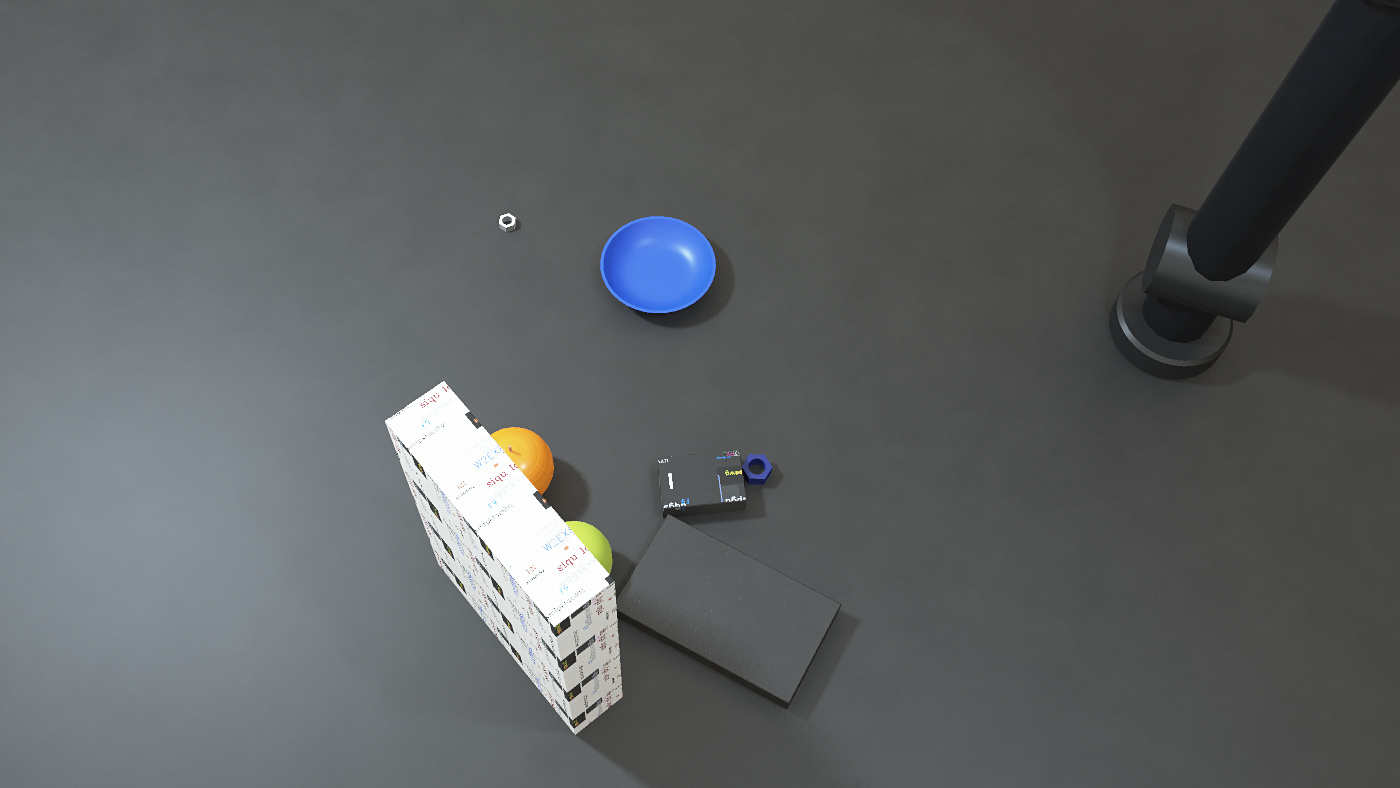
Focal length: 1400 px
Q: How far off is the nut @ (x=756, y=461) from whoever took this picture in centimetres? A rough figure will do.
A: Maybe 134 cm.
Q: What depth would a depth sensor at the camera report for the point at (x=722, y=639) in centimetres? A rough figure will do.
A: The point at (x=722, y=639) sits about 124 cm away.
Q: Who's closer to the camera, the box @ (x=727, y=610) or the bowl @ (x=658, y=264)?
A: It looks like the box is nearer.
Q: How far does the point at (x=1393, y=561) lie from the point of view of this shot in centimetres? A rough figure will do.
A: 132 cm from the camera.
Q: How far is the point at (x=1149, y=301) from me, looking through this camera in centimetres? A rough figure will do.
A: 138 cm, roughly.
